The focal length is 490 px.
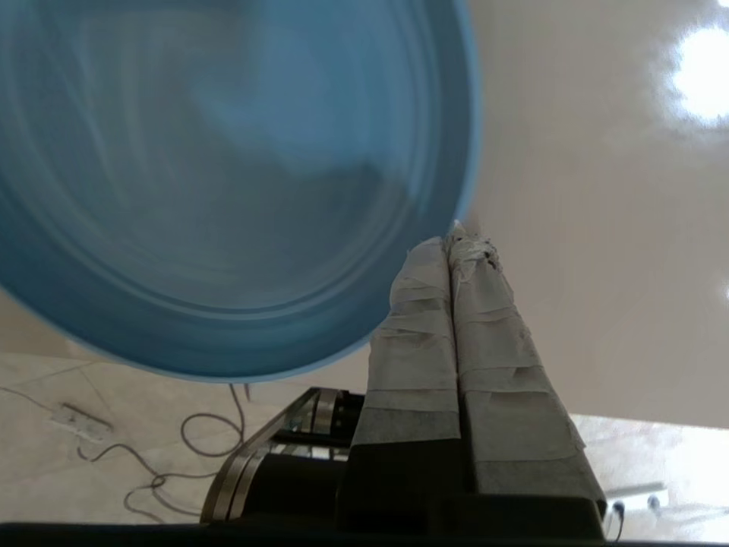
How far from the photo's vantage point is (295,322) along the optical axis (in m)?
0.204

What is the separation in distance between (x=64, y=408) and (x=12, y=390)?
0.185 metres

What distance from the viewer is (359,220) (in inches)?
7.46

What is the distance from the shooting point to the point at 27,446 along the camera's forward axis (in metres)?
1.734

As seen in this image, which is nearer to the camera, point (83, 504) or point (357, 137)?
point (357, 137)

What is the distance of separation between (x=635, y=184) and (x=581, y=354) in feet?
0.270

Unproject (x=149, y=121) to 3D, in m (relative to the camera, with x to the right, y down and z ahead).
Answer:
(-0.081, -0.058, 0.191)

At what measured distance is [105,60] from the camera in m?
0.185

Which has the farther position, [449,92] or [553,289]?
[553,289]

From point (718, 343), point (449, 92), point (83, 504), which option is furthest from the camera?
point (83, 504)

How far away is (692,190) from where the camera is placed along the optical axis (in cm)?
18.9

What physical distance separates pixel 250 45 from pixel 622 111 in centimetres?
14.5

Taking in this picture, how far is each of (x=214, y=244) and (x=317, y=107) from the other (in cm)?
7.2

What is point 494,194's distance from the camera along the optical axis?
0.202 metres

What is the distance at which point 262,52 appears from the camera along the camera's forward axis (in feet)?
0.593

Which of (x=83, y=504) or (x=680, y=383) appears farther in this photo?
(x=83, y=504)

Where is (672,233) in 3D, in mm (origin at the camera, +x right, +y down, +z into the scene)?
(133, -17, 198)

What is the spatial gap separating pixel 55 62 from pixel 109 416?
5.940ft

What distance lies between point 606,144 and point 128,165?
0.624 feet

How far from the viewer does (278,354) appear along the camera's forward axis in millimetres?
201

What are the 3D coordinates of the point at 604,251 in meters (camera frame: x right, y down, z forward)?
(0.106, -0.010, 0.205)

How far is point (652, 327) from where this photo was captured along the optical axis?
0.215 metres

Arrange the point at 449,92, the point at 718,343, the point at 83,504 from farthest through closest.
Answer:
the point at 83,504 > the point at 718,343 > the point at 449,92
